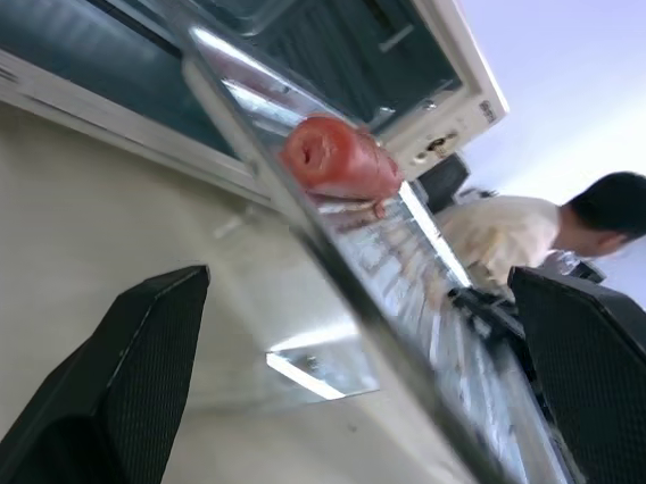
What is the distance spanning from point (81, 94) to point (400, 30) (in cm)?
26.2

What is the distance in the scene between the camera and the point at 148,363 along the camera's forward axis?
0.070 meters

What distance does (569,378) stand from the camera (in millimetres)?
79

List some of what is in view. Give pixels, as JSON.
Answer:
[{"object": "person", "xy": [530, 226]}]

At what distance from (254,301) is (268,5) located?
310 mm

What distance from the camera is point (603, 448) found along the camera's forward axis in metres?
0.070

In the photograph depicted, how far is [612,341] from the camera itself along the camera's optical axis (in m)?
0.069

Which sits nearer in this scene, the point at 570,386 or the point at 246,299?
the point at 570,386

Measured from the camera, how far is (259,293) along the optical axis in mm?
269

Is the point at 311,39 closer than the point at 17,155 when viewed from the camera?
No

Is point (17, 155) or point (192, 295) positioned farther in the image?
point (17, 155)

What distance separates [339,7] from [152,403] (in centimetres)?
40.9

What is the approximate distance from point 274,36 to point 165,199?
0.273 metres

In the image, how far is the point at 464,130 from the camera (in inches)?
13.64

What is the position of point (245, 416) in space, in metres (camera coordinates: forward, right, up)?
(0.210, -0.037, -0.082)

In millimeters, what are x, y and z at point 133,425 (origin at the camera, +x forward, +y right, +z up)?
(65, -28, -27)

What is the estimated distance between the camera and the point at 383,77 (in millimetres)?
389

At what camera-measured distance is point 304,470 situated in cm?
22.1
